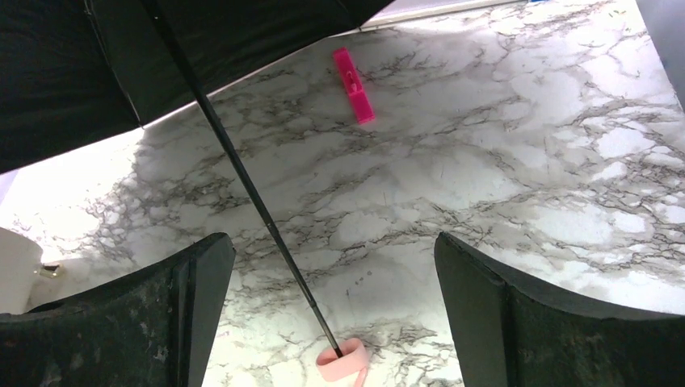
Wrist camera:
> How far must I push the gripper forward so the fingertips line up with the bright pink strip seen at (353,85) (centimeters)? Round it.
40
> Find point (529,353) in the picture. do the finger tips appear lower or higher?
higher
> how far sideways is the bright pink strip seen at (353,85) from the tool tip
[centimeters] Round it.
right by 2
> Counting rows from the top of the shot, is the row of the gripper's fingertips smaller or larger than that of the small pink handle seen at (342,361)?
smaller
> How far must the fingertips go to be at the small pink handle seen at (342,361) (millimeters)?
263
